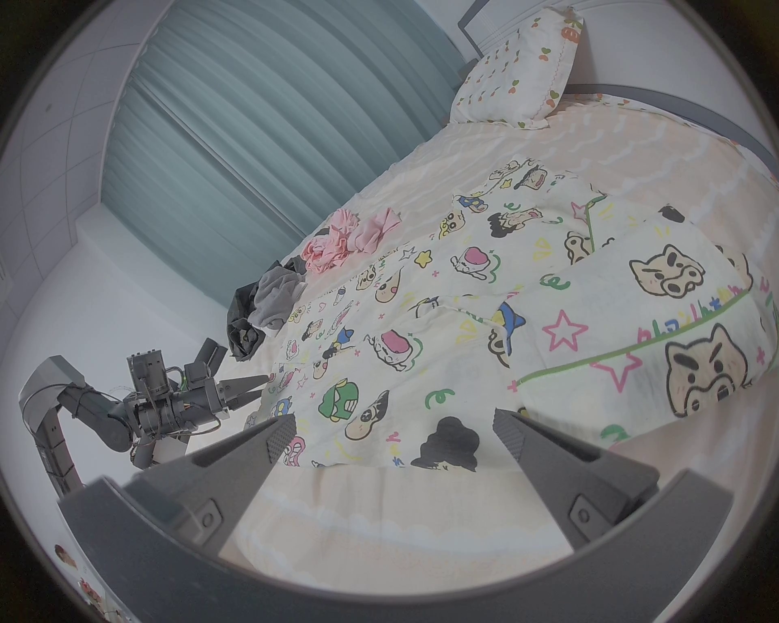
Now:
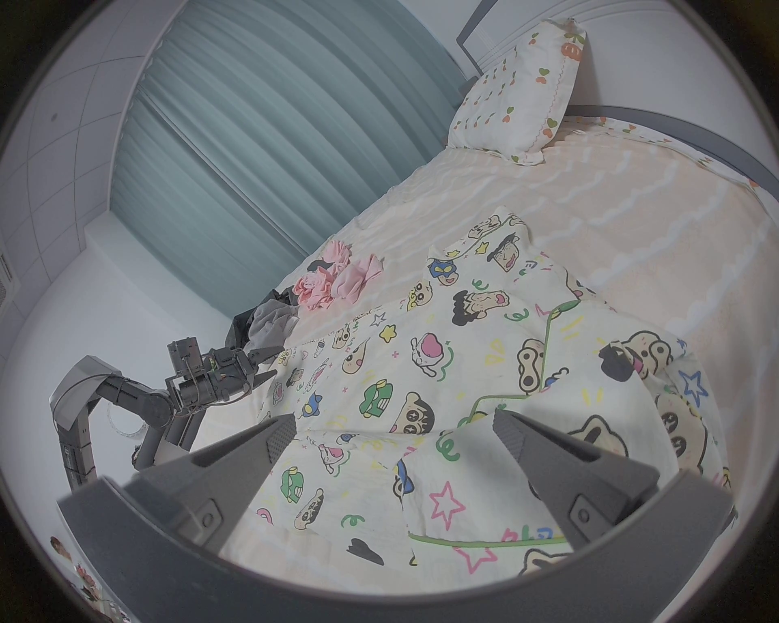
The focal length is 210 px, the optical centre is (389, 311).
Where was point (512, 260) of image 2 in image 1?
[541, 179]
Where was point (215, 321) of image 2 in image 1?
[209, 308]
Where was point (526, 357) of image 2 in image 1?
[573, 242]
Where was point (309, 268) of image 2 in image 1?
[317, 234]
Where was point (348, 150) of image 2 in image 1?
[347, 129]
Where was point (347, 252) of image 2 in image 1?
[356, 219]
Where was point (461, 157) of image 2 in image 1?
[466, 129]
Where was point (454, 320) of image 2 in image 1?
[493, 234]
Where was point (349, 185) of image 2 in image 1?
[348, 164]
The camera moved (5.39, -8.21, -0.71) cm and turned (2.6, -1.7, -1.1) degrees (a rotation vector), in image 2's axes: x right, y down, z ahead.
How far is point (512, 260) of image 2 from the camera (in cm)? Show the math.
In image 1: (541, 179)
Lens distortion: too large to triangulate
Depth: about 18.2 cm
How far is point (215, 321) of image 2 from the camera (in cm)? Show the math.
In image 1: (209, 308)
Lens distortion: too large to triangulate
Depth: about 217.3 cm
